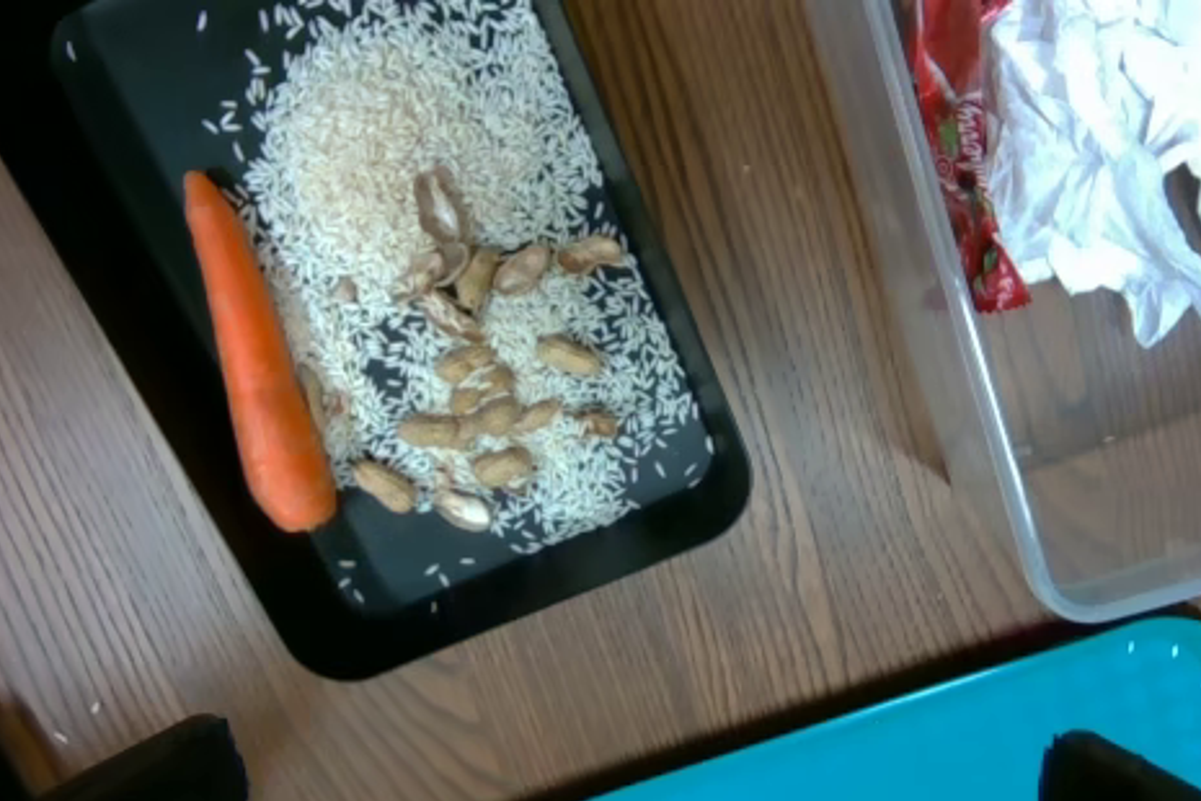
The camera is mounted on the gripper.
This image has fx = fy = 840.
Tell me if the carrot would slide into a 0.06 metres opening without touching the sides. yep
depth from camera for the carrot
Measure in meters. Leave out the unit. 0.308
